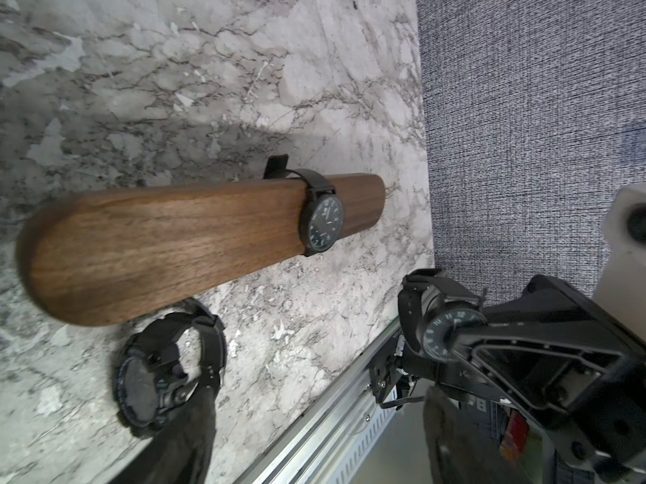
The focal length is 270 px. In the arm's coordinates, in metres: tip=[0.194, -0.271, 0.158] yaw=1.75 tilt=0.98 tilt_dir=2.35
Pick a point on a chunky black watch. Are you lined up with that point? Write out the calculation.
Chunky black watch: at (321, 220)
Spot straight below the gripper: (178, 338)
Offset right in the image ≈ 0.067 m
Offset up in the image ≈ 0.068 m
Image right, in the arm's axes = (cos(yaw), sin(yaw)) = (cos(1.75), sin(1.75)) = (-0.178, 0.984)
Image up, in the arm's axes = (-sin(yaw), cos(yaw)) = (-0.984, -0.178)
Move = offset right × image right + offset up × image up = 0.067 × (-0.178, 0.984) + 0.068 × (-0.984, -0.178) = (-0.079, 0.054) m
Target = tip + move = (0.194, -0.271) + (-0.079, 0.054) = (0.115, -0.217) m
Length of the move = √((-0.079)² + 0.054²) = 0.096 m
Lined up (within 0.02 m)? 0.096 ≥ 0.02, so no
